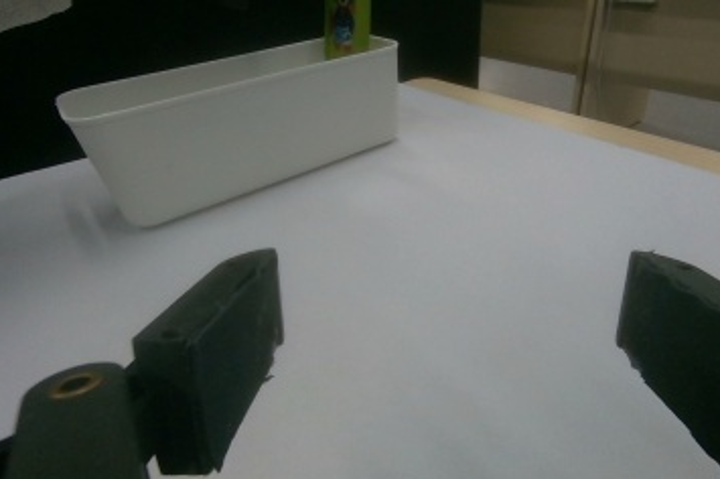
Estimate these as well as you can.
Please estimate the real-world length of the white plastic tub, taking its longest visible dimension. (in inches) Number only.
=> 10.1
